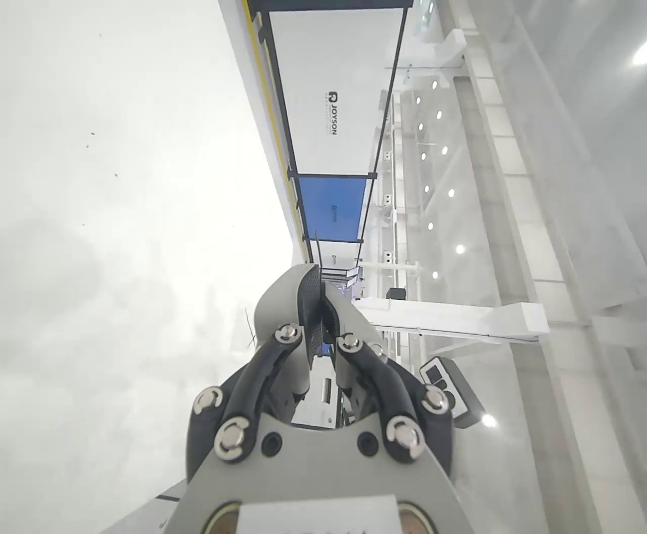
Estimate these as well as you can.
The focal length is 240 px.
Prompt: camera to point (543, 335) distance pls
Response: It's about 313.4 cm away.

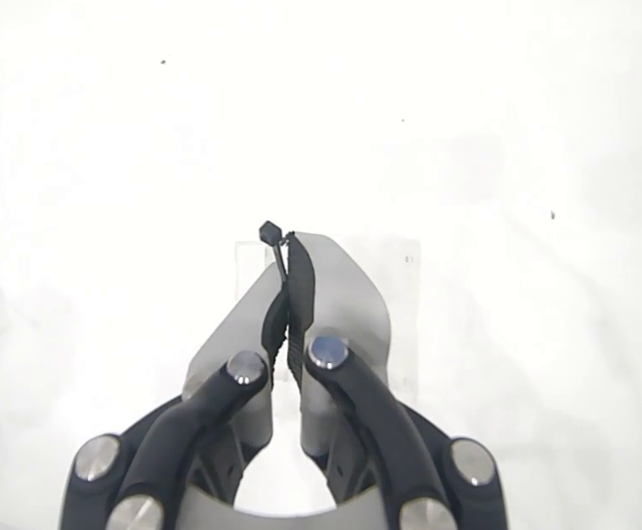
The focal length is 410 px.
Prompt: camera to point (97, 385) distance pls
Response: It's about 26.2 cm away.

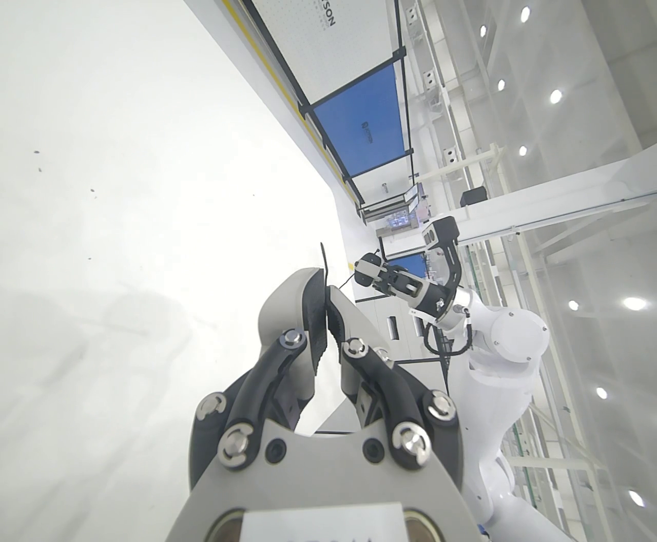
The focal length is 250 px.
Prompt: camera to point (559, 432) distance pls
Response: It's about 397.4 cm away.

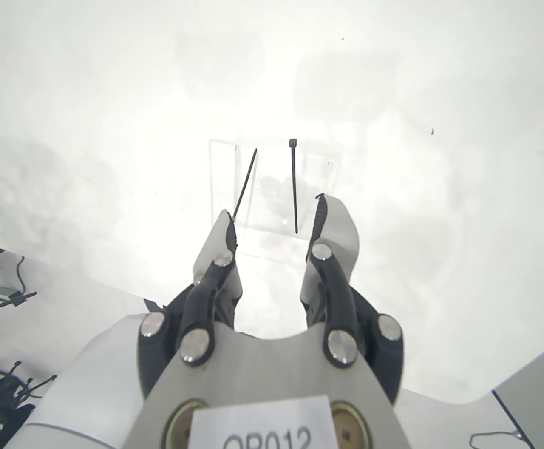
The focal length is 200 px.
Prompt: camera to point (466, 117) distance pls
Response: It's about 13.5 cm away.

